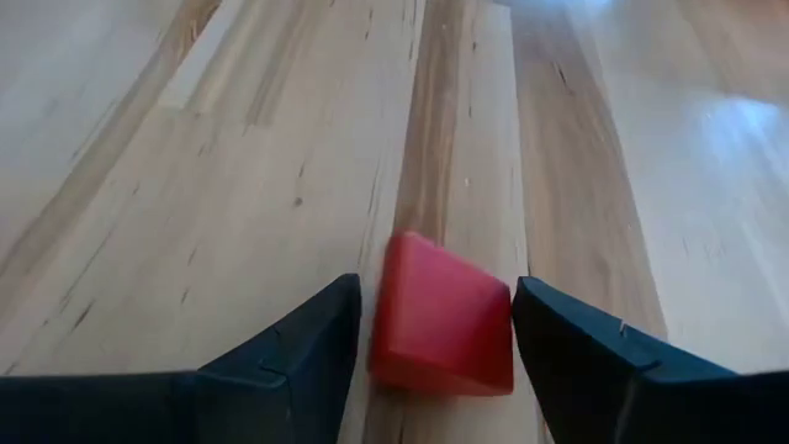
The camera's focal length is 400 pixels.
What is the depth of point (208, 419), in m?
0.039
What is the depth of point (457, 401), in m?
0.101
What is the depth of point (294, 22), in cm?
16.9
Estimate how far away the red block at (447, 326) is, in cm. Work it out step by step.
Physical span ≈ 3.3 cm
Edges: (437, 392), (459, 258)
Span in the image = √((459 − 437)² + (392 − 258)²) = 136 px
Depth = focal length × physical span / span in the image = 400 × 3.3 / 136 = 9.7 cm
